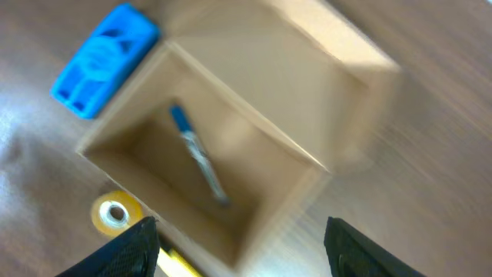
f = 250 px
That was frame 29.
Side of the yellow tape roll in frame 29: left.
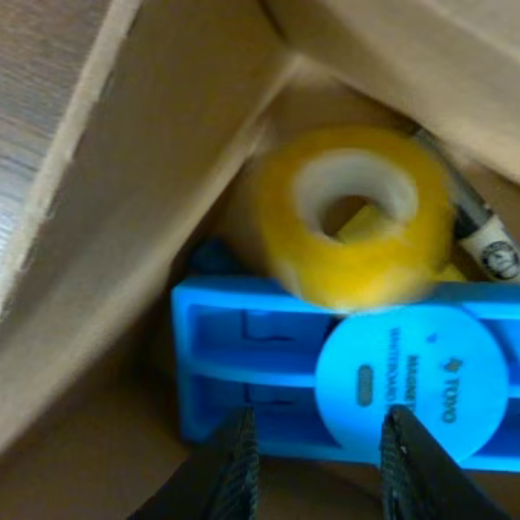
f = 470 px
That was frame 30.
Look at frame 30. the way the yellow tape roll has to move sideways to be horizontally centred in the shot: left.
